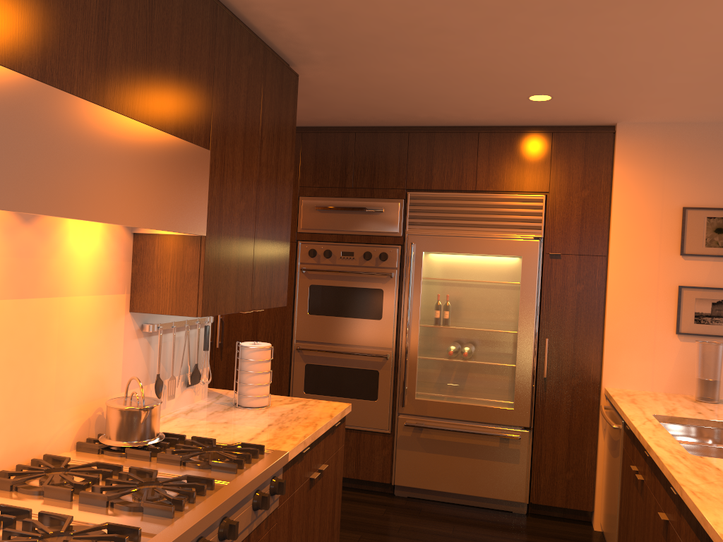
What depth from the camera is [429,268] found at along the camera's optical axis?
4.29 metres

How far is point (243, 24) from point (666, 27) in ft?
5.58

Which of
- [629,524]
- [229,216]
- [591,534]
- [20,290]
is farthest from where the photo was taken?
[591,534]

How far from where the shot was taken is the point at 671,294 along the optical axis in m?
3.88

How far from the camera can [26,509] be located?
5.11ft

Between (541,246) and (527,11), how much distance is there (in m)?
2.00

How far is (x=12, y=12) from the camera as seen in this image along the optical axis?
1.41 meters

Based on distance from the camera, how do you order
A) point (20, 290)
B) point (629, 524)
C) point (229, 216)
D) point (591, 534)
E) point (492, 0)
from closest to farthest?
point (20, 290)
point (492, 0)
point (229, 216)
point (629, 524)
point (591, 534)

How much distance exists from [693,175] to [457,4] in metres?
2.30

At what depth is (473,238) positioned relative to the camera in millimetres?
4190

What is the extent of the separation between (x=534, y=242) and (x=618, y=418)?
4.00 ft

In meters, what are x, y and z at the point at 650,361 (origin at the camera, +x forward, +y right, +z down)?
(3.91, 1.80, 0.57)

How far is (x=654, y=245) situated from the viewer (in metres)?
3.91

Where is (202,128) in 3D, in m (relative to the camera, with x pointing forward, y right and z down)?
(2.26, -0.58, -0.51)

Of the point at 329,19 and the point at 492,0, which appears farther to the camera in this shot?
the point at 329,19

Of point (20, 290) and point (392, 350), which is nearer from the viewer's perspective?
point (20, 290)

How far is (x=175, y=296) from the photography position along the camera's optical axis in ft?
7.73

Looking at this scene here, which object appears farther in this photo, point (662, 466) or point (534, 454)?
point (534, 454)

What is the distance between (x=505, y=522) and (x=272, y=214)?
255 centimetres

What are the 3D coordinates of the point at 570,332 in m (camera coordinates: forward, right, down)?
(4.06, 1.36, 0.40)

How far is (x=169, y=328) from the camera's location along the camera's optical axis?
2.62 m

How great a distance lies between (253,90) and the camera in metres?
2.67

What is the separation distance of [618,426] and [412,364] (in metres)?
1.39
